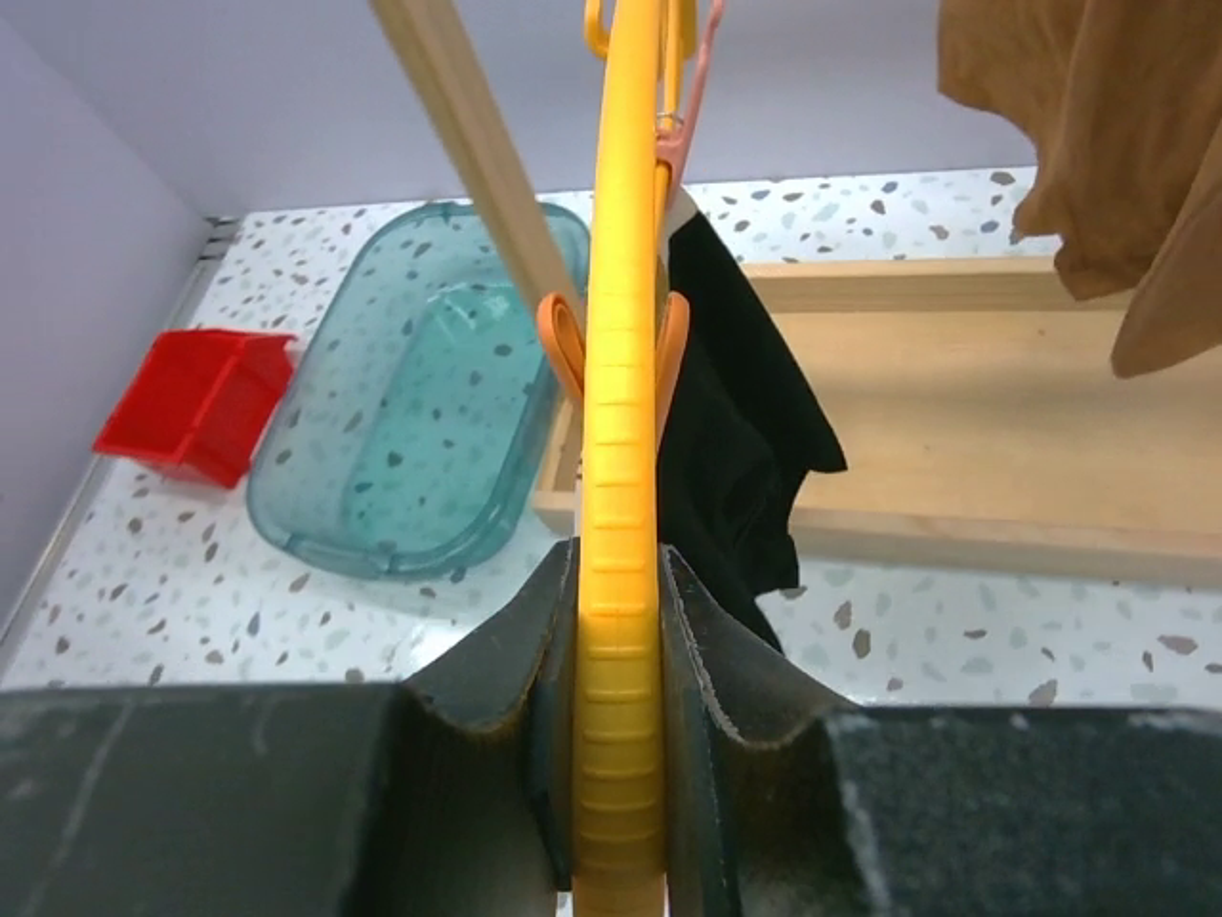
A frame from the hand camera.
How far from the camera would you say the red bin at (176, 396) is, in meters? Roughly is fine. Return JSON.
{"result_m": 0.78}
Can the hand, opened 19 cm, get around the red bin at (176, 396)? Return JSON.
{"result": true}
